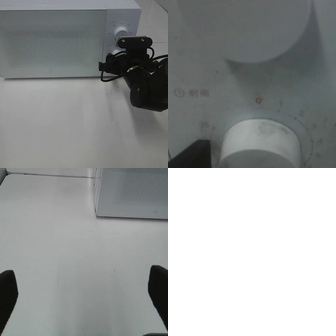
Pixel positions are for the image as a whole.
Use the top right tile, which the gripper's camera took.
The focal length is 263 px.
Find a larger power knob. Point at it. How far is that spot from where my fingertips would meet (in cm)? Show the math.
Where the fingertips would meet: at (286, 157), depth ~ 12.0 cm
Larger power knob: at (244, 15), depth ~ 7.7 cm
Ahead = object depth - fingertip depth = 7.7 - 12.0 = -4.3 cm
Right of the fingertips ~ -1.2 cm
Down from the fingertips ~ -5.3 cm
Total distance = sqrt(ahead**2 + right**2 + down**2) = sqrt((-4.3)**2 + (-1.2)**2 + (-5.3)**2) = 6.9 cm
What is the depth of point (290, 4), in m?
0.075
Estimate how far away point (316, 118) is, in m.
0.119
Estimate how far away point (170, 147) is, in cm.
13.1
